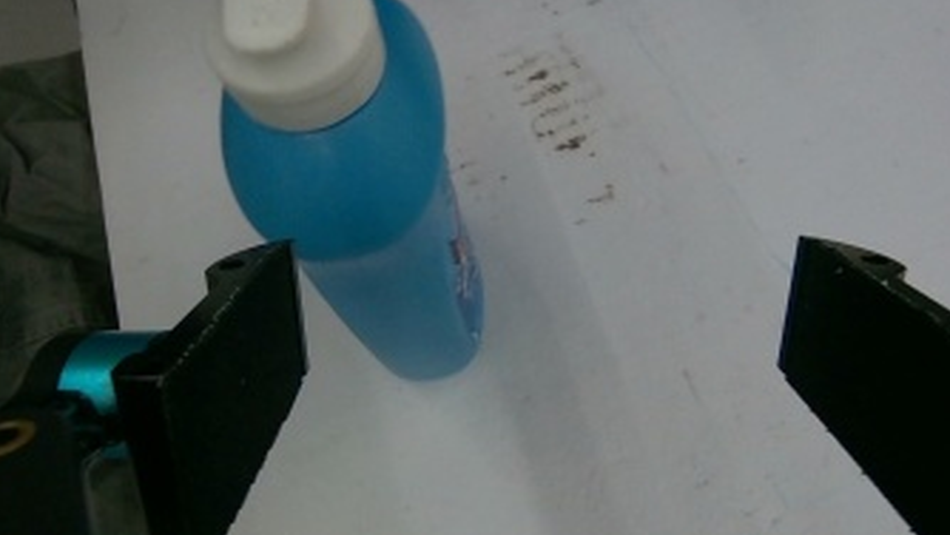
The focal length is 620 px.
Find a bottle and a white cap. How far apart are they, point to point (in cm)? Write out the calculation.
Bottle: pixel (317, 44), depth ≈ 11.7 cm
White cap: pixel (300, 81), depth ≈ 11.8 cm
Offset across the image ≈ 0.8 cm
Depth offset = 11.8 − 11.7 = 0.1 cm
Total distance = √(offset across the image² + depth offset²) = √(0.8² + 0.1²) = 0.8 cm
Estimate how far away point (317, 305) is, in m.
0.29
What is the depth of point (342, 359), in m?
0.28
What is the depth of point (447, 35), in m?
0.35
